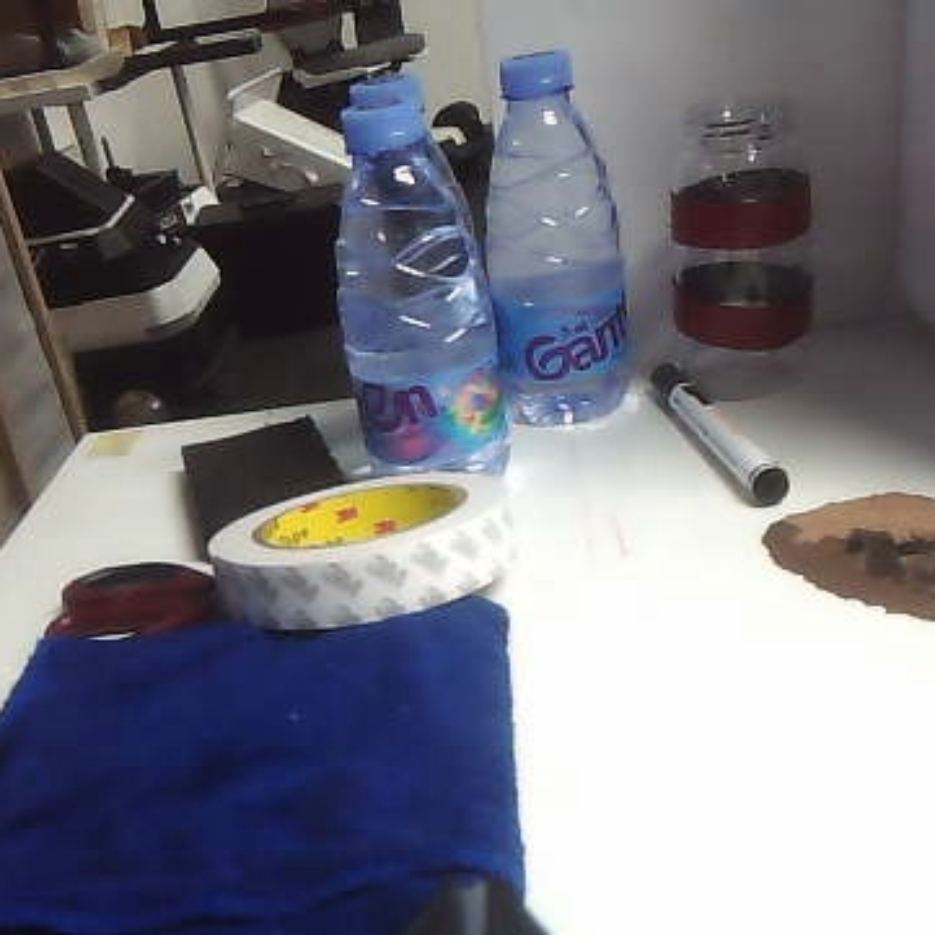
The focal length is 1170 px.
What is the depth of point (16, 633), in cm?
49.4
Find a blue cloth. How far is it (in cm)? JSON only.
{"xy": [68, 931], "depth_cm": 30.8}
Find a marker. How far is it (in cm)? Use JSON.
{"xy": [765, 480], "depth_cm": 48.3}
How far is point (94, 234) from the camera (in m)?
2.79
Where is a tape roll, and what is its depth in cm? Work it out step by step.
Location: (350, 555)
Endpoints: (217, 581), (509, 522)
Size in the image = √((509 − 217)² + (581 − 522)²) = 298 px
Physical size ≈ 11.0 cm
Distance = focal length × physical size ÷ size in the image = 1170 × 11.0 ÷ 298 = 43.2 cm
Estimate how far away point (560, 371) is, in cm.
57.5
